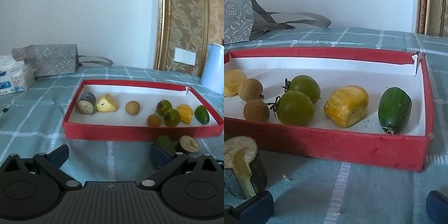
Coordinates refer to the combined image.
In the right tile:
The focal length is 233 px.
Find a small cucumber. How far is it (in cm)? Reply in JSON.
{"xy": [395, 109], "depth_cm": 20.2}
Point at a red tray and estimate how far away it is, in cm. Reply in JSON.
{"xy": [301, 143], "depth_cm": 18.1}
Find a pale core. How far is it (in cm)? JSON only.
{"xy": [242, 165], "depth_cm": 14.4}
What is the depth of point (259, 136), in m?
0.188
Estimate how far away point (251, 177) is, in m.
0.150
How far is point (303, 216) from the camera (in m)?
0.147
